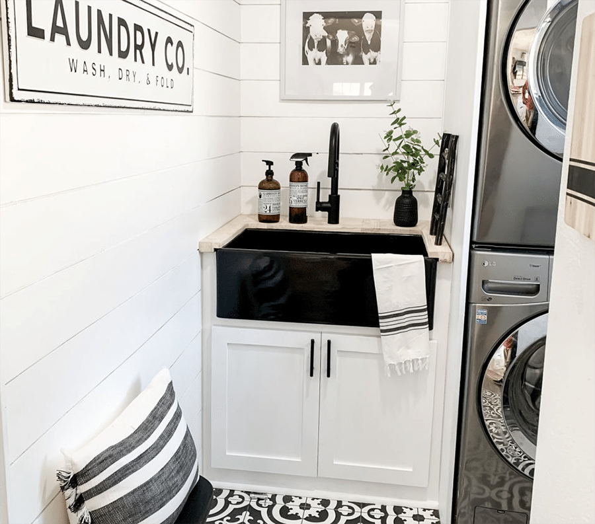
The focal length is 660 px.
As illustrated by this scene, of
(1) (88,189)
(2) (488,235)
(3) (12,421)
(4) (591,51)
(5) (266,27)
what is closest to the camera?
(4) (591,51)

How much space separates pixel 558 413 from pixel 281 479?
5.80 ft

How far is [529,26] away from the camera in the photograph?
1928 millimetres

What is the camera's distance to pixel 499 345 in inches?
84.2

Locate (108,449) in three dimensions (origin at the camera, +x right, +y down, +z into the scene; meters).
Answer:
(-0.42, 0.41, 1.45)

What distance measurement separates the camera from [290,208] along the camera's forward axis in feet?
8.99

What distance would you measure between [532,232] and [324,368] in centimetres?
85

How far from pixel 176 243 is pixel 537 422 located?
1.33 metres

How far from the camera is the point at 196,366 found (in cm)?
236

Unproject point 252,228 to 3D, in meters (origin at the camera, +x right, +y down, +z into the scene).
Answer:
(-0.18, -0.14, 2.71)

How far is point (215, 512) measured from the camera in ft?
7.85

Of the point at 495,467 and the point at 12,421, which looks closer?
the point at 12,421

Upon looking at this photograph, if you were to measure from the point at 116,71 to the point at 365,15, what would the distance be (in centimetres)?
145

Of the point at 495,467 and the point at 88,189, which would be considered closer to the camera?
the point at 88,189

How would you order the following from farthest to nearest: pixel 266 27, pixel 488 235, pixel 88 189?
pixel 266 27, pixel 488 235, pixel 88 189

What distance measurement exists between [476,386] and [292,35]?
161 centimetres

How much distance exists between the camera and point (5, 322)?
1182 millimetres

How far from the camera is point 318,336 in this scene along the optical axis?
2.34 metres

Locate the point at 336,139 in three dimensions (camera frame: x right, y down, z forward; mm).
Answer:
(155, -483, 2596)

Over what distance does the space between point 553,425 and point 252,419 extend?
5.42 ft

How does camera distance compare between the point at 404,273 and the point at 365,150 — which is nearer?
the point at 404,273

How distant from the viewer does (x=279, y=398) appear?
2404mm

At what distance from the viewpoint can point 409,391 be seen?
2.35m
